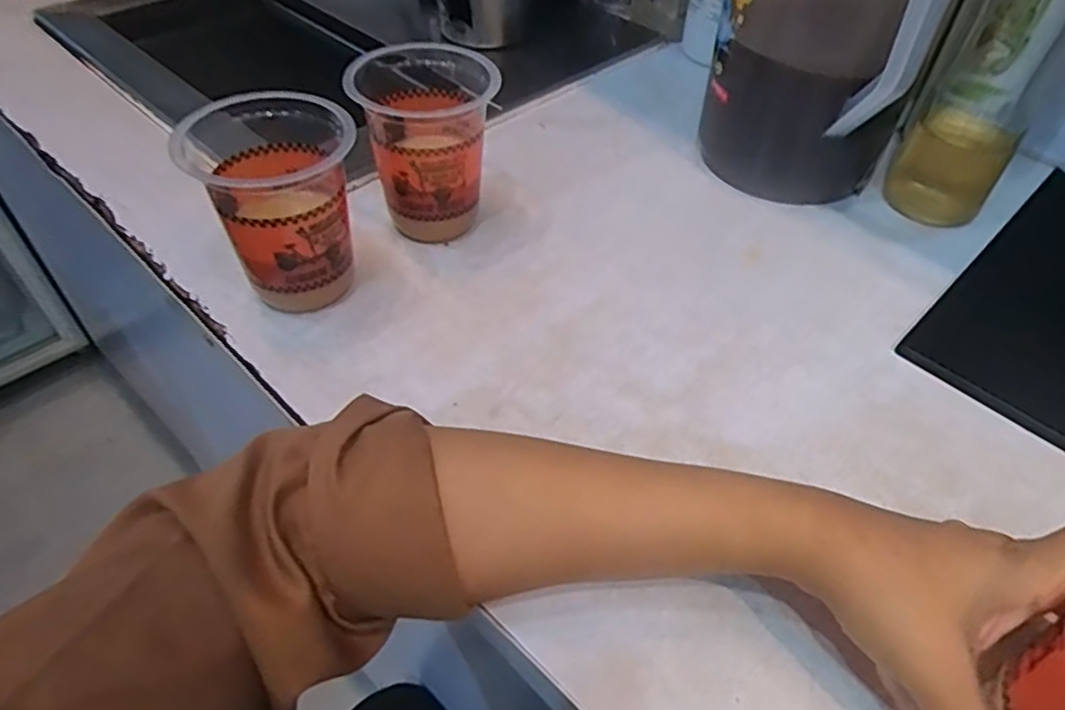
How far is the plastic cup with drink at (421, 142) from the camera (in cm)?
45.7
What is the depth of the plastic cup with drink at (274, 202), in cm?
40.3
